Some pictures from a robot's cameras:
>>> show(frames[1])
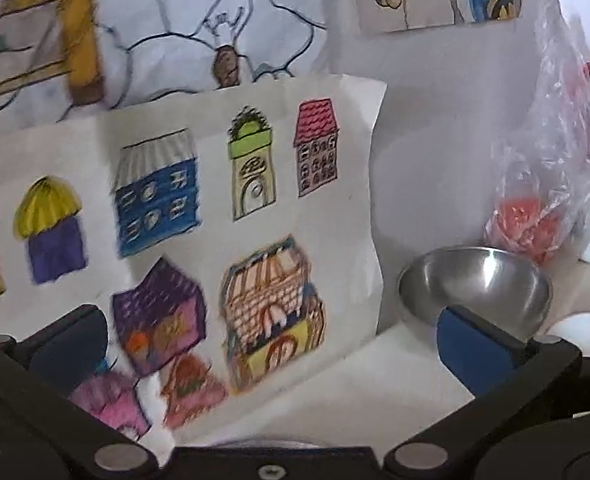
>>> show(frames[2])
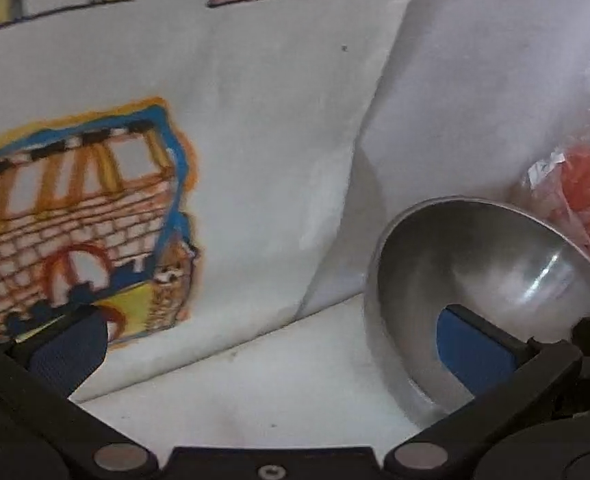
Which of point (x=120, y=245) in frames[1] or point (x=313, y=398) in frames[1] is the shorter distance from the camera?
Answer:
point (x=120, y=245) in frames[1]
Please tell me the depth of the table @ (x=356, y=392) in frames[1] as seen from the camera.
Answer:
36.7 cm
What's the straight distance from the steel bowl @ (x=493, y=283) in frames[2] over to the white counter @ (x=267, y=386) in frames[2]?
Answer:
10.9 cm
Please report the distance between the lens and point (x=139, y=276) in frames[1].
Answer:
28.0 cm
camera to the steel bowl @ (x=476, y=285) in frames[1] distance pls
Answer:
41.2 cm
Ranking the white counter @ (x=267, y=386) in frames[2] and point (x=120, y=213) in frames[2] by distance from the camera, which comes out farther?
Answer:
the white counter @ (x=267, y=386) in frames[2]
